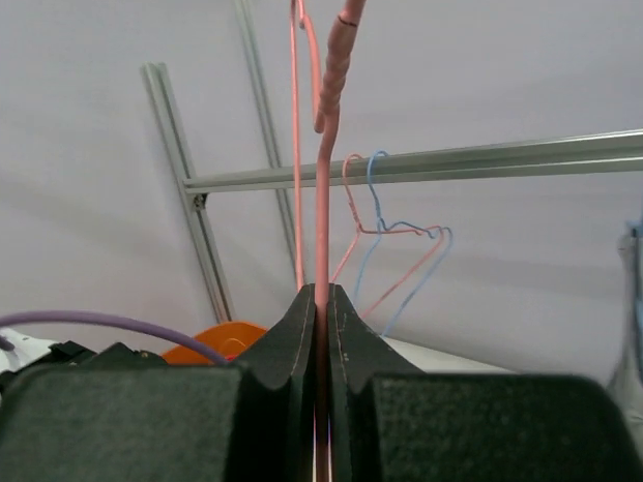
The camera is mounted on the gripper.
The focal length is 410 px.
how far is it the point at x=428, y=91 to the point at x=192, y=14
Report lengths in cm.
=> It's about 58.3 cm.
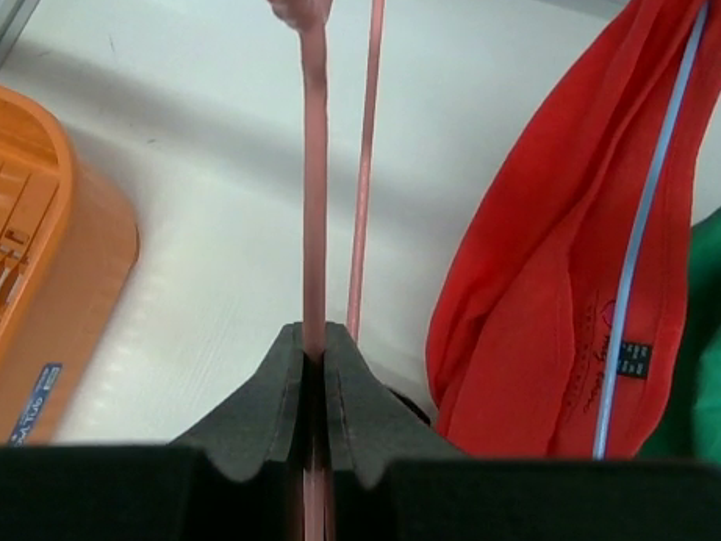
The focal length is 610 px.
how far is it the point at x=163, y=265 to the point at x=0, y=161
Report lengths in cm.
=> It's about 18.8 cm.
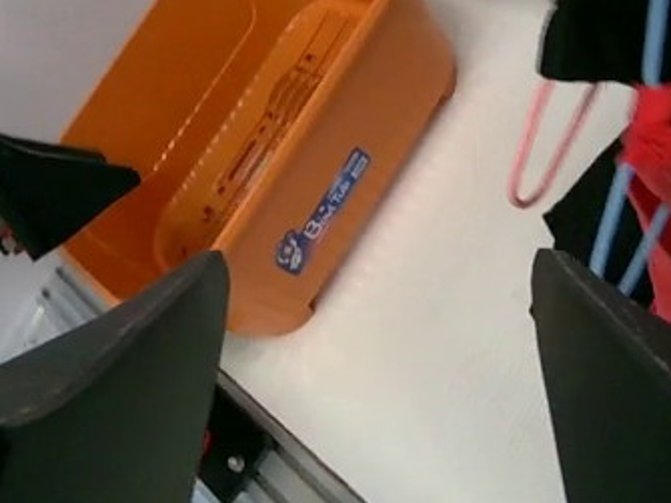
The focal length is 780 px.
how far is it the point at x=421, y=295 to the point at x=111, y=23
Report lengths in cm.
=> It's about 46.7 cm.
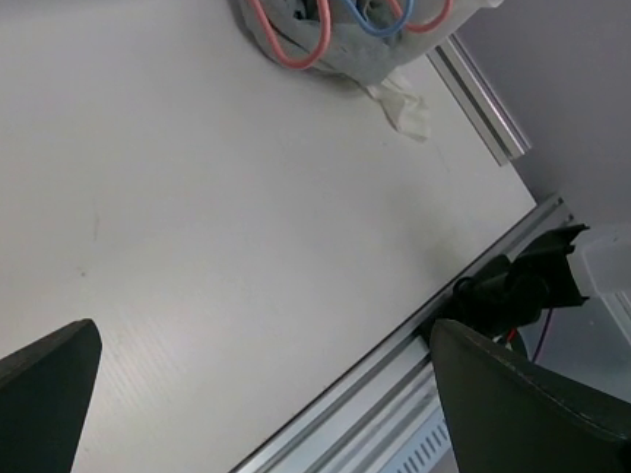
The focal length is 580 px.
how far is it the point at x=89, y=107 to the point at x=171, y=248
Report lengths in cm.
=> It's about 14.9 cm.
